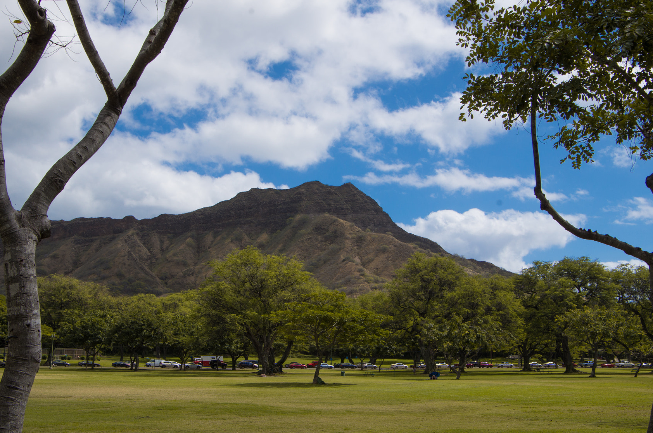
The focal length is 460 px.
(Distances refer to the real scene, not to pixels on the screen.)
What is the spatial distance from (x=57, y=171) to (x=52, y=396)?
19.0 m

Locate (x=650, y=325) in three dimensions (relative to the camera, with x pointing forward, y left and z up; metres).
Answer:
(53.95, -36.43, -12.20)

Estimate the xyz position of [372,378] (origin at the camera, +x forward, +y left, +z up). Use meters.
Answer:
(41.98, -4.10, -14.41)

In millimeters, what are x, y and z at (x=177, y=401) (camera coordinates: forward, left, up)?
(17599, 5672, -7033)

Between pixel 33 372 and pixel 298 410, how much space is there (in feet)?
44.1

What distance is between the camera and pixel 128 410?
14753mm

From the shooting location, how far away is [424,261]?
51143 millimetres

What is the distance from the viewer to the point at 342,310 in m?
32.9

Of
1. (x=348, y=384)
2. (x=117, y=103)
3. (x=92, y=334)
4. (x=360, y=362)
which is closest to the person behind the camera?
(x=117, y=103)

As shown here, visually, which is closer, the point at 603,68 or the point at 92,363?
the point at 603,68

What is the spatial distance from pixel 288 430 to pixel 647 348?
4495cm

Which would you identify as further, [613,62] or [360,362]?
[360,362]

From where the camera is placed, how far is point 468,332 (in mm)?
40836

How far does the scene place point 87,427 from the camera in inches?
439

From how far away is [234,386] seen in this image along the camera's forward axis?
28.2m

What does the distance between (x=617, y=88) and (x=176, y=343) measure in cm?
5829

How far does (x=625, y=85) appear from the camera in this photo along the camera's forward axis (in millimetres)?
7574

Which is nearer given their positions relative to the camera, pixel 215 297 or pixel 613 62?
pixel 613 62

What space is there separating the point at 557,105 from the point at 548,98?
1.30 ft

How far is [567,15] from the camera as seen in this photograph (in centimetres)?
693

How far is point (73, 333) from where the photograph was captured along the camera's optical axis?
54.3m

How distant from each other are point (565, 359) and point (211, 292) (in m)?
40.0

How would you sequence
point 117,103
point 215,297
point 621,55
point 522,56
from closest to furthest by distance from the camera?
point 117,103
point 621,55
point 522,56
point 215,297
